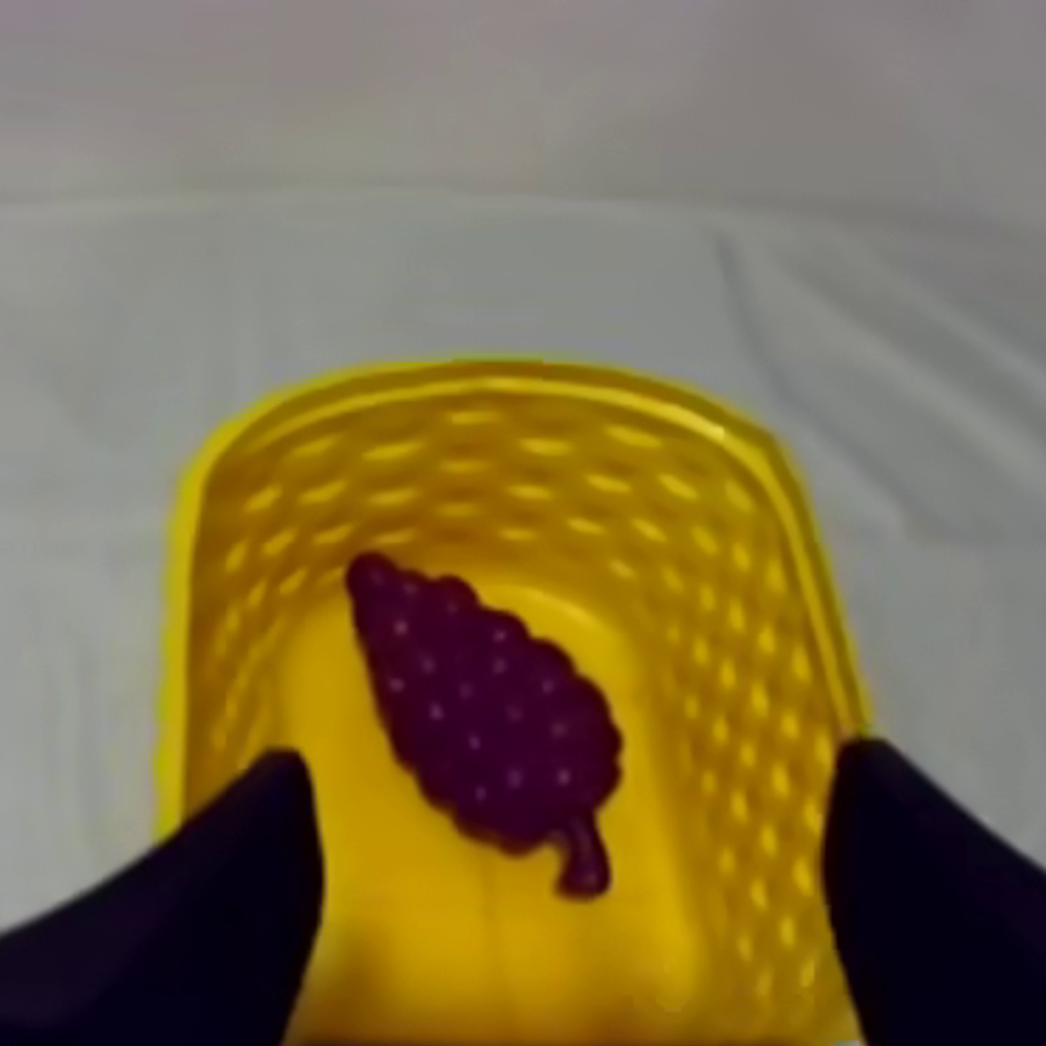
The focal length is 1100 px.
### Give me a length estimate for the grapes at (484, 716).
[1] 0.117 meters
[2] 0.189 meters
[1] 0.117 meters

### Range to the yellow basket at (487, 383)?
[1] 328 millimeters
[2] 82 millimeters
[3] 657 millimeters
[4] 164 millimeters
[1] 328 millimeters

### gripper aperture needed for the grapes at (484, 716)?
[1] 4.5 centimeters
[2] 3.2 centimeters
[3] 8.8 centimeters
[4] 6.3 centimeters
[4] 6.3 centimeters

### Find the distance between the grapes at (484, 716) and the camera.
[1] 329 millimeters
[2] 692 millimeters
[1] 329 millimeters

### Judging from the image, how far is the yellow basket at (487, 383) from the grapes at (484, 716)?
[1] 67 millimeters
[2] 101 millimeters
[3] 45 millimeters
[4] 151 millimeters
[2] 101 millimeters

